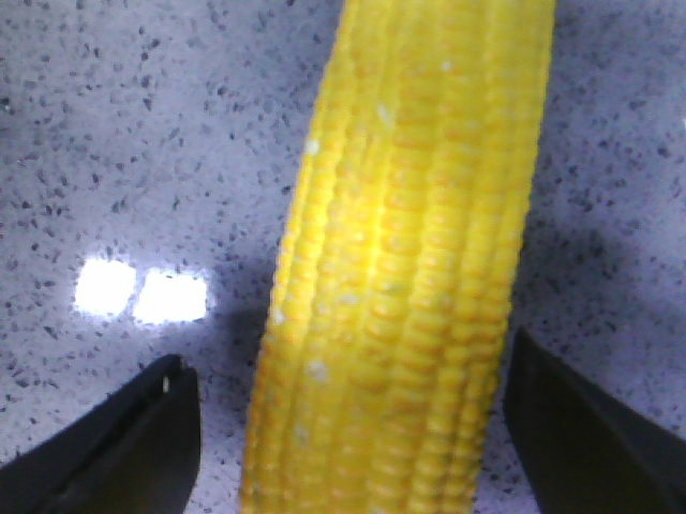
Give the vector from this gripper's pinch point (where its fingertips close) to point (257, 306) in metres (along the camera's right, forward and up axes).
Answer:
(-0.025, 0.025, 0.015)

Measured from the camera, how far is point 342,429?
0.328 feet

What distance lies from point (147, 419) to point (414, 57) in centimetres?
7.9

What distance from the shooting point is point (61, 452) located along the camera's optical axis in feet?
0.252

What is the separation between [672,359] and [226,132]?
13.4cm

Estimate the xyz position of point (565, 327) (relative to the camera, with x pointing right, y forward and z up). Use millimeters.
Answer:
(61, 143, -22)

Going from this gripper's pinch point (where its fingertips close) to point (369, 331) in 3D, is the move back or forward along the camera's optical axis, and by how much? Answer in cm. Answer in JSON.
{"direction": "back", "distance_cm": 1.9}

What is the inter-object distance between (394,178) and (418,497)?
6.1 cm

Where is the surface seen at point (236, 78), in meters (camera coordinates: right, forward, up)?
(-0.027, 0.136, 0.043)

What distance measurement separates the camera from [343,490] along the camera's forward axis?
0.101m

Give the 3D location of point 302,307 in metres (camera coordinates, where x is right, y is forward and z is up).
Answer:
(-0.007, 0.102, -0.012)

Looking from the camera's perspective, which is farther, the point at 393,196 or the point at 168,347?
the point at 168,347

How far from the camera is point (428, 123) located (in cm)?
9.7

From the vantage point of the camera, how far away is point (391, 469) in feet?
0.326

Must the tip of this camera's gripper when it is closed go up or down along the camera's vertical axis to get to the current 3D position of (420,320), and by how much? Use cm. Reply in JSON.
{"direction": "up", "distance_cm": 1.8}

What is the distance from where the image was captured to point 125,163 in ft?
0.453

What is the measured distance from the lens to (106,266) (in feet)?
0.460

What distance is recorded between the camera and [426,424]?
3.93 inches

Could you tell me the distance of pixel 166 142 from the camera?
13.8cm

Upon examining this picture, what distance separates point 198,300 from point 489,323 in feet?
0.253

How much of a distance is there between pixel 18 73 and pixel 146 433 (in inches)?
3.98

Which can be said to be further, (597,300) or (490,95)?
(597,300)

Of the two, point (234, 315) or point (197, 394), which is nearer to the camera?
point (197, 394)

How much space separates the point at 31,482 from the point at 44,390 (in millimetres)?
84

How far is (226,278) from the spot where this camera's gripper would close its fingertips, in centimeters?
4.7
